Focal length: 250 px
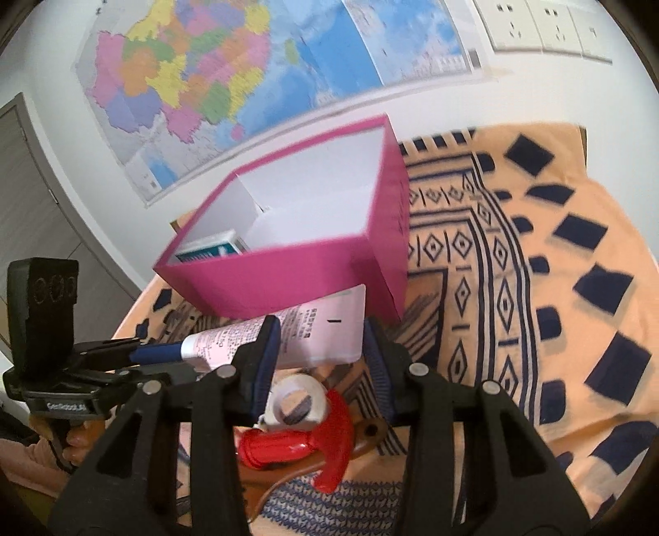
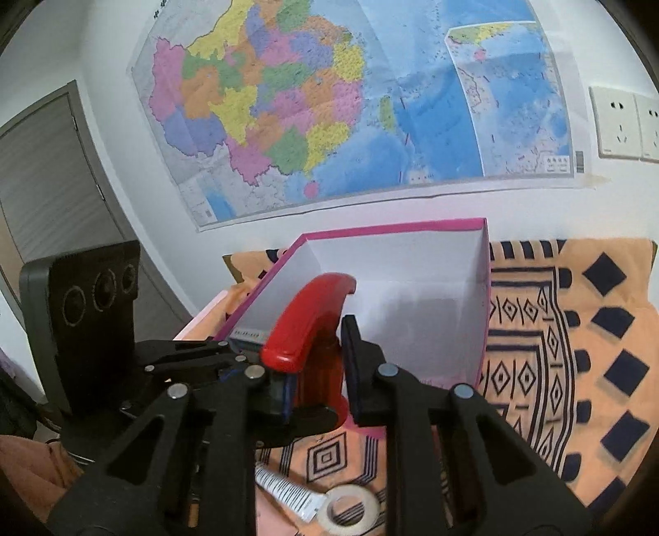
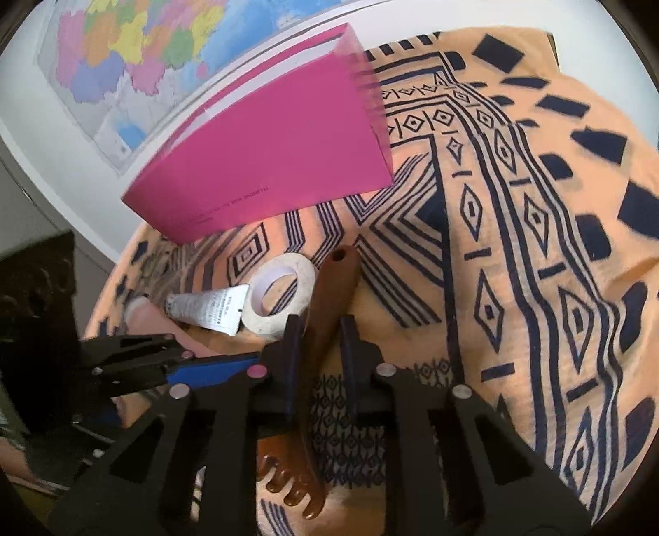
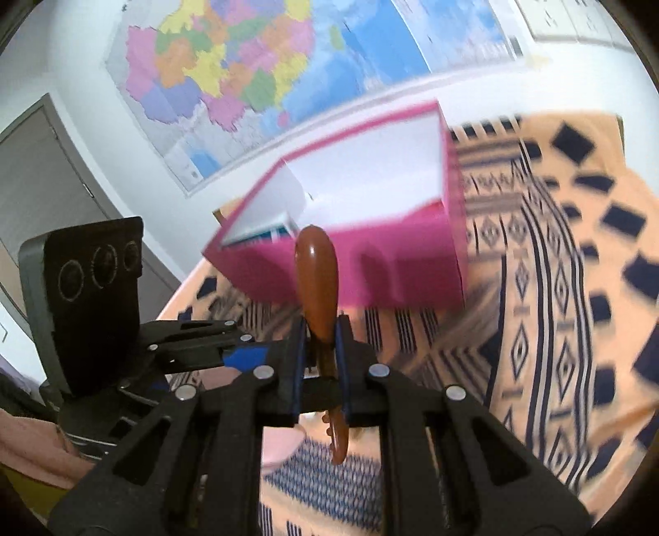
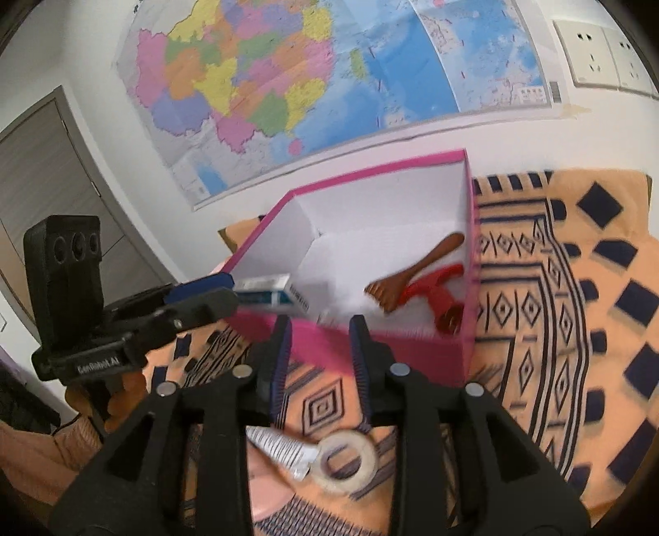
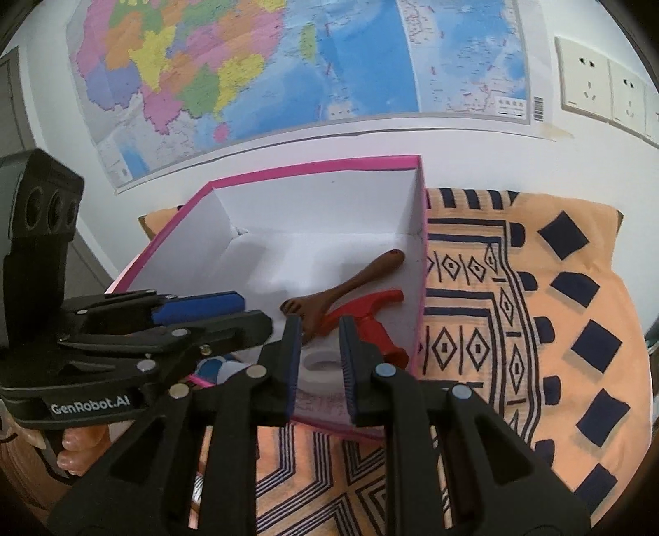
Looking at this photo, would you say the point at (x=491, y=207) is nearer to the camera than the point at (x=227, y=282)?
yes

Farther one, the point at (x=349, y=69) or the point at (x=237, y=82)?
point at (x=237, y=82)

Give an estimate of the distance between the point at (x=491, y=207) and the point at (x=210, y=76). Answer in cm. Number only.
40

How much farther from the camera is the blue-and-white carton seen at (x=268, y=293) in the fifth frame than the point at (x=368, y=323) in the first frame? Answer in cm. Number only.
15

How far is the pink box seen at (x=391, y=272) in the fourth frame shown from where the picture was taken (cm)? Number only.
19

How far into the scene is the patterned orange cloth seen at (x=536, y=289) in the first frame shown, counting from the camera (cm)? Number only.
16

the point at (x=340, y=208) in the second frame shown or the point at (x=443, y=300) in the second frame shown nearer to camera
point at (x=443, y=300) in the second frame shown

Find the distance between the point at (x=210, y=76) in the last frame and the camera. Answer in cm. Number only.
26

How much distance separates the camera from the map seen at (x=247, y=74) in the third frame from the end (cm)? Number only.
37

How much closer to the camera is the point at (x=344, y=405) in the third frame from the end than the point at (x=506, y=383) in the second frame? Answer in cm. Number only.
12

